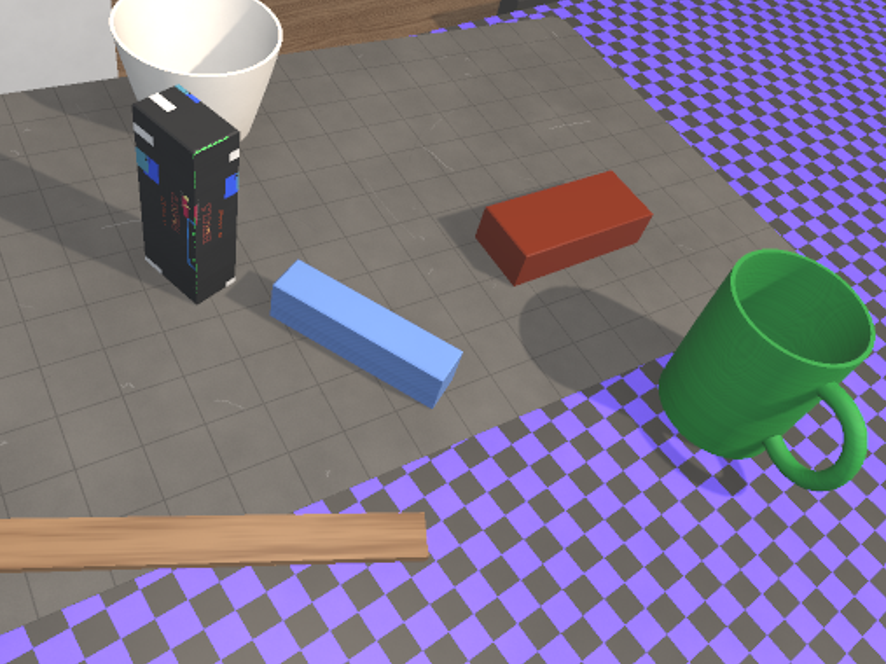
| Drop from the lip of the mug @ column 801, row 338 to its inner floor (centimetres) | 8.2 cm |
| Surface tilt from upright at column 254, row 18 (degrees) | 12° |
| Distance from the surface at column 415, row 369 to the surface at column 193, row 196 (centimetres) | 13.0 cm |
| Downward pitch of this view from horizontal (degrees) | 50° |
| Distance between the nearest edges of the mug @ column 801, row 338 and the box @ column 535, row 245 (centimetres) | 7.9 cm |
